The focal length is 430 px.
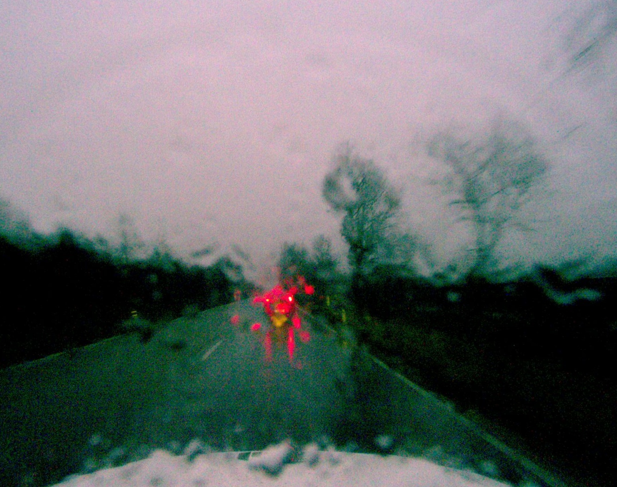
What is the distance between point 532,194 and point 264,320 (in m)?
12.3

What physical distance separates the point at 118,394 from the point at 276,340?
14985 mm

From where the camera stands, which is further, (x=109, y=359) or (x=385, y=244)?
(x=385, y=244)

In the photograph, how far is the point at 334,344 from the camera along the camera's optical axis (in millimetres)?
18319

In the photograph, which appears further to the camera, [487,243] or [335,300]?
[335,300]

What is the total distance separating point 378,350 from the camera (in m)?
11.1

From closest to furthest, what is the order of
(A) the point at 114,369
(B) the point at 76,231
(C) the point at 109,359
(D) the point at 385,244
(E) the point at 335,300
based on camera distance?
(A) the point at 114,369
(C) the point at 109,359
(E) the point at 335,300
(B) the point at 76,231
(D) the point at 385,244

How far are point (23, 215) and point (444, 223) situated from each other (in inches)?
771

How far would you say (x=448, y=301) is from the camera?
17745 mm

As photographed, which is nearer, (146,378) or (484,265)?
(146,378)

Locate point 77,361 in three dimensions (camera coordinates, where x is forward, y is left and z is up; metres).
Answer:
(9.20, 5.27, -2.65)

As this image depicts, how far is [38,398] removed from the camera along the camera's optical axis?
5782mm

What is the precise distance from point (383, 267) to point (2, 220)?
2128 centimetres

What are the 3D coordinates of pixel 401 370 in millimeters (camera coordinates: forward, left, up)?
(8378, -1788, -2455)

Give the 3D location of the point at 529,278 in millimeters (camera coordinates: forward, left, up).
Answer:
(11660, -5650, -950)

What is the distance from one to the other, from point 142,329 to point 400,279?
1391 centimetres

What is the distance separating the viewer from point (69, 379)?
23.1ft

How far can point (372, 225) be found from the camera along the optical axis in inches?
1197

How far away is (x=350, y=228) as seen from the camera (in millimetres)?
28808

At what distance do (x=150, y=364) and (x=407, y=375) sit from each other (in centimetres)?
516

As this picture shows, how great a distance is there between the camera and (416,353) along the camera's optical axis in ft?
33.4

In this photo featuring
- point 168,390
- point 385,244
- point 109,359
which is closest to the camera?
point 168,390

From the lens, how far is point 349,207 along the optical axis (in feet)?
96.2
